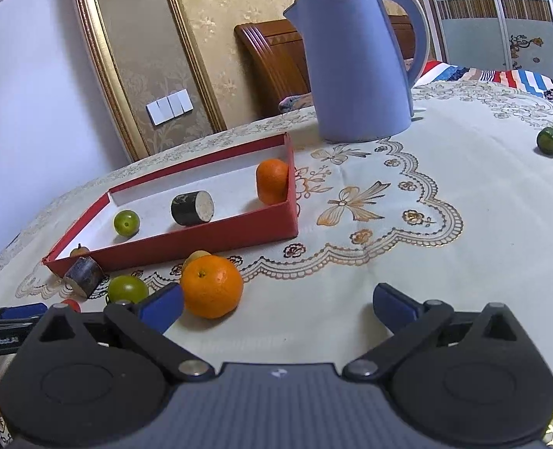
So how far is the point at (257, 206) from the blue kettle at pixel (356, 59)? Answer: Just about 0.239 m.
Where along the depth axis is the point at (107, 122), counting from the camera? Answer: 0.939 m from the camera.
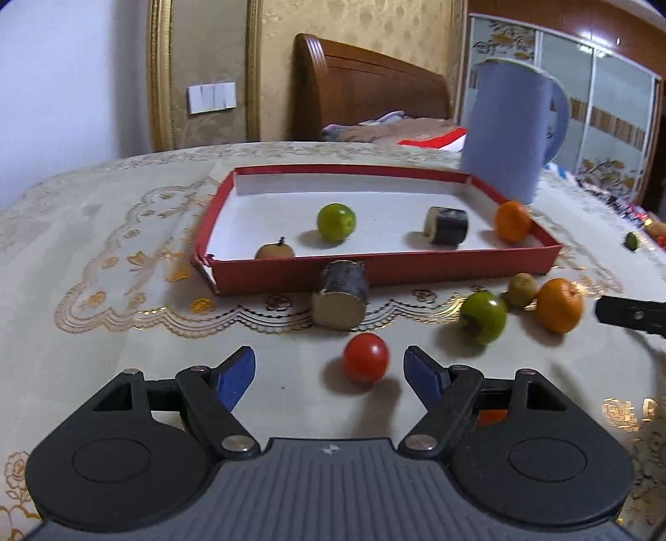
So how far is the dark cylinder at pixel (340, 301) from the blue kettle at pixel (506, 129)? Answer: Just about 0.418 m.
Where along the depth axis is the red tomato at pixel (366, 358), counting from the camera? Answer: 0.154 m from the camera.
